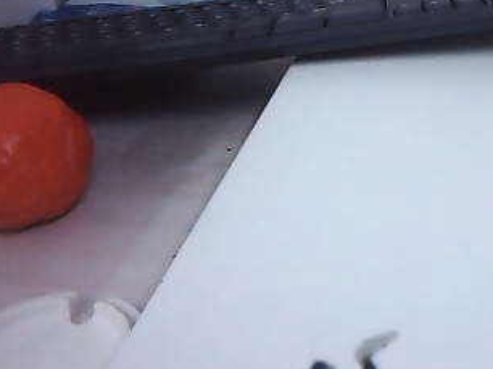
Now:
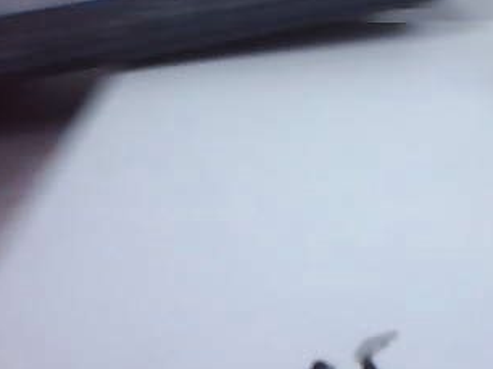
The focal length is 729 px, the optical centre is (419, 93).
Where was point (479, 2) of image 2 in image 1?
out of view
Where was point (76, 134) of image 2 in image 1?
[256, 120]
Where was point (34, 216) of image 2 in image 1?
[220, 195]
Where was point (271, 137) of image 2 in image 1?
[436, 140]
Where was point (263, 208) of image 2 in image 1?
[430, 211]
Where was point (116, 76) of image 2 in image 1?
[291, 67]
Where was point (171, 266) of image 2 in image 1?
[343, 259]
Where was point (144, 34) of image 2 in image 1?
[320, 29]
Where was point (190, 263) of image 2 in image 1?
[361, 258]
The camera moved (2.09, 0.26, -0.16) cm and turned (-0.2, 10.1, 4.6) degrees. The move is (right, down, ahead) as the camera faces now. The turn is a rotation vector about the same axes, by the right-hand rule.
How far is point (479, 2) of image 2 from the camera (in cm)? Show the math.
Match in image 1: out of view, so can't triangulate
Depth by eye ≈ 60.6 cm
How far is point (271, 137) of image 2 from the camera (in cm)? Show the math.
Match in image 1: (436, 140)
Lens distortion: small
With the camera's turn undone = (436, 140) rotated by (0.2, -10.1, -4.6) degrees = (310, 142)
Parallax in x = 310 - 271 = 39 px
Pixels from centre = 310 - 419 = -109 px
Depth = (focal length * move right - pixels from centre * move ahead) / parallax = (729 * 2.09 - (-109) * (-0.16)) / 39 = (1523.61 - 17.44) / 39 = 1506.17 / 39 = 38.6 cm
